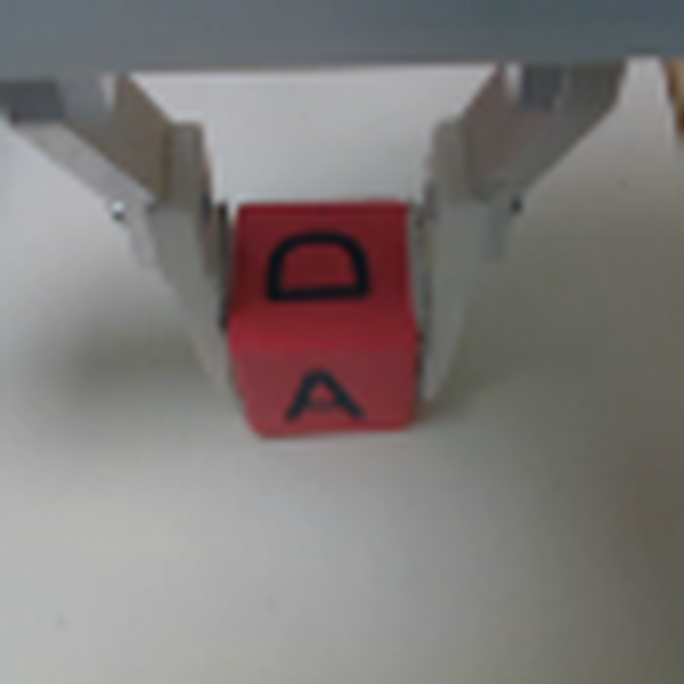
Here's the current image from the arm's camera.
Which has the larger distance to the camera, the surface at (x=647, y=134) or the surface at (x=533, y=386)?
the surface at (x=647, y=134)
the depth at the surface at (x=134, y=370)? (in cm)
19.4 cm
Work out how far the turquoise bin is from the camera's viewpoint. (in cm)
There isn't a turquoise bin in this view.
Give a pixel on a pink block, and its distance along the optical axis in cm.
(x=329, y=329), 17.2 cm
